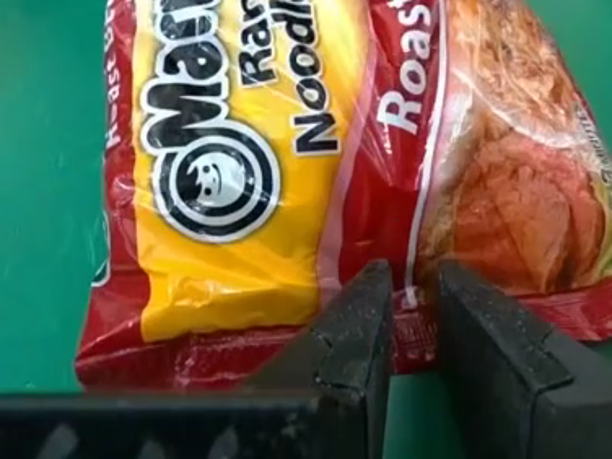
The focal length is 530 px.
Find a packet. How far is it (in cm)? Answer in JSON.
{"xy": [352, 127], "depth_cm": 9.2}
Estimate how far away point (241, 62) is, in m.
0.09
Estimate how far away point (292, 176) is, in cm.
8.8
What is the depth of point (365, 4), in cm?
10.1
